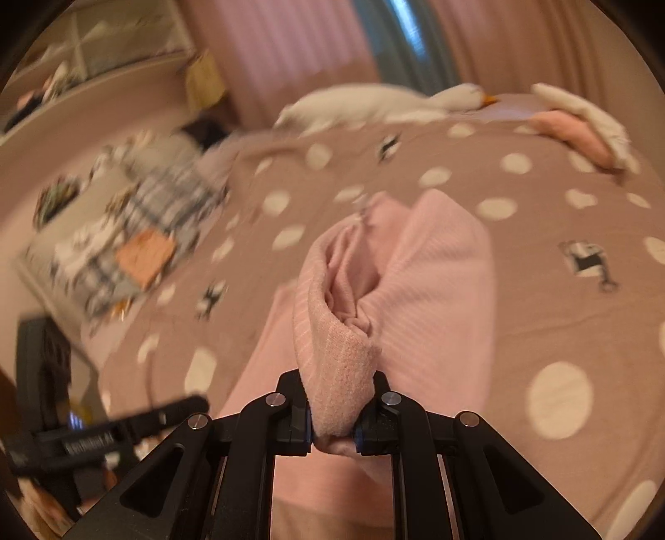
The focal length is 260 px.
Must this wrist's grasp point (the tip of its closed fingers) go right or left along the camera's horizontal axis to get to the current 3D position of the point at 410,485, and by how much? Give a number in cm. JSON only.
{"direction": "right", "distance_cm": 1.8}

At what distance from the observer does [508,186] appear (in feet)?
1.241

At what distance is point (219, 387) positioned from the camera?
269 mm

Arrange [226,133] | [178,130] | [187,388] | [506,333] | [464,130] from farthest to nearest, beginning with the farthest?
[226,133] > [178,130] > [464,130] > [187,388] > [506,333]

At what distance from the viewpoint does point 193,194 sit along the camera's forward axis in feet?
3.053

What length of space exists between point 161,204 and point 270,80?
110.0 cm

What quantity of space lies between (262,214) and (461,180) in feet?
1.590

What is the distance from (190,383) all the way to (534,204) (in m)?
0.600

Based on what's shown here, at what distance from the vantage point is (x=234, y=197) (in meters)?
0.771

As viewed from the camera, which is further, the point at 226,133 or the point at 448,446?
the point at 226,133

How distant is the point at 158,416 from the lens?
11.7 cm

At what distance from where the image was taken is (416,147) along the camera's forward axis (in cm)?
54.5

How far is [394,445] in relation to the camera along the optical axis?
0.219 feet

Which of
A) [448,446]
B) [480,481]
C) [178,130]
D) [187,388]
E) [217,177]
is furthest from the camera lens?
[178,130]

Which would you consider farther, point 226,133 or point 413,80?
point 226,133

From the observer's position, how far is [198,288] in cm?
48.8

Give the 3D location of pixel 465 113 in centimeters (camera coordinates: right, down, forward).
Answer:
(49.7, -64.2, 70.0)

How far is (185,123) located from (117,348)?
5.204 ft

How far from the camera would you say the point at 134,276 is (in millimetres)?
596

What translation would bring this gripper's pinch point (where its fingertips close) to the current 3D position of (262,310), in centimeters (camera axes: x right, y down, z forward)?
(-10.0, -0.2, 22.7)

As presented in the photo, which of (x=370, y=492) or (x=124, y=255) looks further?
(x=124, y=255)

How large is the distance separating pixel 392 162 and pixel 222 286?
48.6 cm

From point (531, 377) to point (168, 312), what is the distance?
1.950 feet

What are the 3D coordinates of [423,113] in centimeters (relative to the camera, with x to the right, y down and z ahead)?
(29.5, -55.8, 65.3)

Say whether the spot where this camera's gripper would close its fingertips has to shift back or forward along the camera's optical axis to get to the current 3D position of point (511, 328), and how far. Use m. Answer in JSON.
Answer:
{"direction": "forward", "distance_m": 0.072}

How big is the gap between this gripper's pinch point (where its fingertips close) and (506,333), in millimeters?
180

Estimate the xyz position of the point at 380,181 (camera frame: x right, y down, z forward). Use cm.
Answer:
(11.2, -24.2, 55.4)
